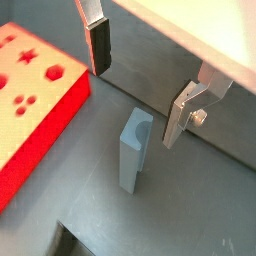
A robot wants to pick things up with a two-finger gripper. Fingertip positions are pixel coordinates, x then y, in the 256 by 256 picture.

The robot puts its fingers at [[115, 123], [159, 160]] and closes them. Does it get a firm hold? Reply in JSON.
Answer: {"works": true}

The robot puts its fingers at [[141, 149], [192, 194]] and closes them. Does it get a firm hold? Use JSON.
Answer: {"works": false, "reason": "finger_hits_object"}

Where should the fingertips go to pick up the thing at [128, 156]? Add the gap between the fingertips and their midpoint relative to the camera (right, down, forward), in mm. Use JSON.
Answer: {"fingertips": [[118, 136], [149, 155]], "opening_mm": 42, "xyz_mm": [10, 17, 192]}

